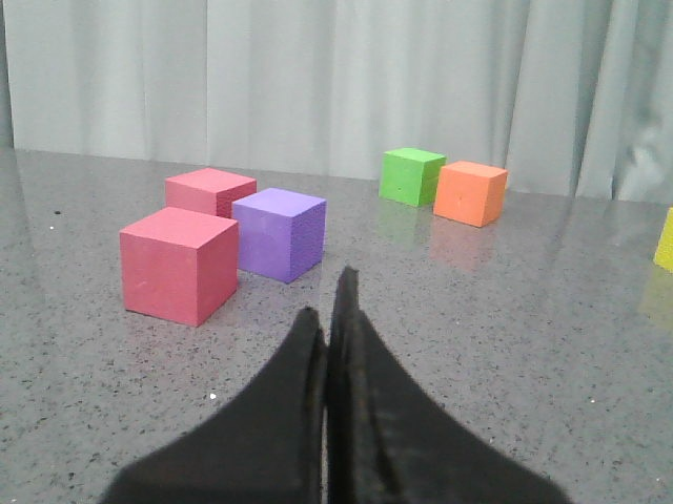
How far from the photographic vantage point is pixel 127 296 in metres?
0.368

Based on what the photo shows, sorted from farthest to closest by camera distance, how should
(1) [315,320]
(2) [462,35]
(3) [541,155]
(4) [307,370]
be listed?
(3) [541,155]
(2) [462,35]
(1) [315,320]
(4) [307,370]

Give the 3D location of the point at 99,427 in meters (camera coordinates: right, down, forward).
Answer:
(-0.121, 0.102, 0.265)

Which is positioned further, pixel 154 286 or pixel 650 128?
pixel 650 128

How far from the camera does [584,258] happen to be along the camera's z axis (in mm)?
532

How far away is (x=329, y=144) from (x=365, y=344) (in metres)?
0.677

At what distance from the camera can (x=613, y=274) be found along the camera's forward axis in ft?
1.639

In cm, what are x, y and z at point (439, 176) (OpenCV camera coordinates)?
(12.2, -6.2, 61.7)

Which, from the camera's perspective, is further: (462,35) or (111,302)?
(462,35)

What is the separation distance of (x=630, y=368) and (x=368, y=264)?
0.727 ft

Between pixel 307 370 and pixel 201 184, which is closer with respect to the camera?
pixel 307 370

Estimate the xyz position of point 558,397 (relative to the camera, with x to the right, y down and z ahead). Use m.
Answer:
(0.135, 0.103, 0.316)

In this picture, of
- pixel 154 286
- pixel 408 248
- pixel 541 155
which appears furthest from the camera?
pixel 541 155

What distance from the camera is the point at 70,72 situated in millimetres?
738

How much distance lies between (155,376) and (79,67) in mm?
592

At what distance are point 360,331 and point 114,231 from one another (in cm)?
46.3

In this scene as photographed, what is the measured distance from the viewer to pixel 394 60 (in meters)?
0.712

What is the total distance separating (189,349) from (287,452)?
0.291 metres

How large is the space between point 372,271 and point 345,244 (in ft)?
0.217

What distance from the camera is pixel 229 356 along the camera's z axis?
0.330 m

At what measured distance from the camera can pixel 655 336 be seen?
15.52 inches

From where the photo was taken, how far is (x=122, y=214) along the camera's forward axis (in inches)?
21.85

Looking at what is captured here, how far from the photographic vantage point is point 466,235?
57.4 cm
